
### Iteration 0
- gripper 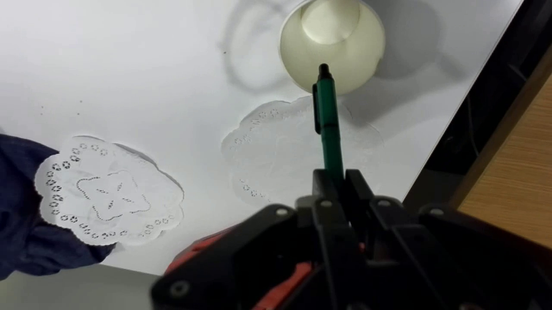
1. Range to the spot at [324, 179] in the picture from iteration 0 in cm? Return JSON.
{"estimate_cm": 15.4}

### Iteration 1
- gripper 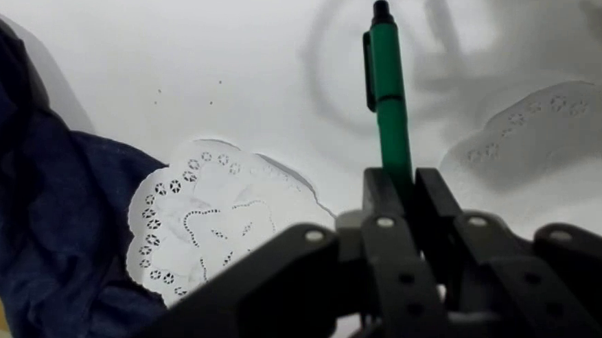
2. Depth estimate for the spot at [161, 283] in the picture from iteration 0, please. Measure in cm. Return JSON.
{"estimate_cm": 8.6}
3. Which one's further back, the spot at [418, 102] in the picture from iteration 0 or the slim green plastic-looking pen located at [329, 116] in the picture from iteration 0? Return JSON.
{"estimate": "spot at [418, 102] in the picture from iteration 0"}
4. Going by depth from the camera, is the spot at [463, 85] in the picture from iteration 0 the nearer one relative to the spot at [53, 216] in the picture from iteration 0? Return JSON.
{"estimate": true}
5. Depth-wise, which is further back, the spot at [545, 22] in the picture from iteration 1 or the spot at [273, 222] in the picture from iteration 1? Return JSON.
{"estimate": "spot at [273, 222] in the picture from iteration 1"}
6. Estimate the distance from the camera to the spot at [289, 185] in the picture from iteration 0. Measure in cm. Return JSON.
{"estimate_cm": 52.2}
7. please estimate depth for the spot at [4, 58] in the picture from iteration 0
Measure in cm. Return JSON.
{"estimate_cm": 42.6}
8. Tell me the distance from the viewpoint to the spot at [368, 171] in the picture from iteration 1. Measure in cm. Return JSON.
{"estimate_cm": 16.6}
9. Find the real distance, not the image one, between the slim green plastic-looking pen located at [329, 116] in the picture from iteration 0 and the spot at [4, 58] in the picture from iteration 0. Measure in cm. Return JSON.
{"estimate_cm": 48.0}
